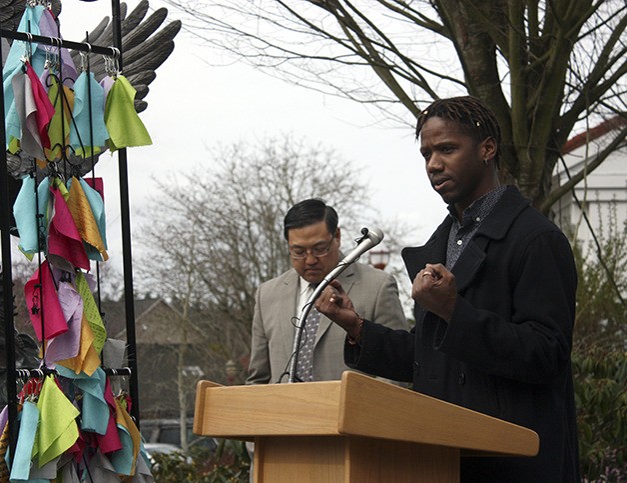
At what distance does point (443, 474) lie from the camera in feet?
8.89

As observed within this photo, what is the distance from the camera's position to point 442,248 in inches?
129

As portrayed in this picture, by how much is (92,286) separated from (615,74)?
4004mm

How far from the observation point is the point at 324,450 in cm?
254

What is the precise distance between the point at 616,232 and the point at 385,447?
1432 centimetres

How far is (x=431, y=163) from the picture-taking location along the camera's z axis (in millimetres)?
3076

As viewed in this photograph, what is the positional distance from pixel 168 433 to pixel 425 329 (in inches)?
1266

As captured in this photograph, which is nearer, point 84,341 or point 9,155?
point 84,341

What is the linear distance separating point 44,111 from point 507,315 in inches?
73.7

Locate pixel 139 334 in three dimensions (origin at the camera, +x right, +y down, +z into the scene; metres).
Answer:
(-5.73, 3.06, 37.75)

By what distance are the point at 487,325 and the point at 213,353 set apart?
1183 inches

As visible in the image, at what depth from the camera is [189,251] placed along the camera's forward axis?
29.9 meters

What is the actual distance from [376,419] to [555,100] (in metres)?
4.57

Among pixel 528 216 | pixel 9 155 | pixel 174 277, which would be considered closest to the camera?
pixel 528 216

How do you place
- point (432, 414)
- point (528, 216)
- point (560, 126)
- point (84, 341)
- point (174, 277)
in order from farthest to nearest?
point (174, 277) > point (560, 126) > point (84, 341) > point (528, 216) > point (432, 414)

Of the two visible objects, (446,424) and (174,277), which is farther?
(174,277)

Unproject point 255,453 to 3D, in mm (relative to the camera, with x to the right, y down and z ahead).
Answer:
(-140, 507, 2746)

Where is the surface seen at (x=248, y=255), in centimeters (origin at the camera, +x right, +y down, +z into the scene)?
(-166, 36, 2916)

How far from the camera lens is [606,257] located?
617 inches

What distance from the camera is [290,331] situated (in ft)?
16.7

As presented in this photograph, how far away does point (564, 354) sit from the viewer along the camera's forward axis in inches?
113

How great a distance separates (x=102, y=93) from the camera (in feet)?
14.0

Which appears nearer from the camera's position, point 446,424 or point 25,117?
point 446,424
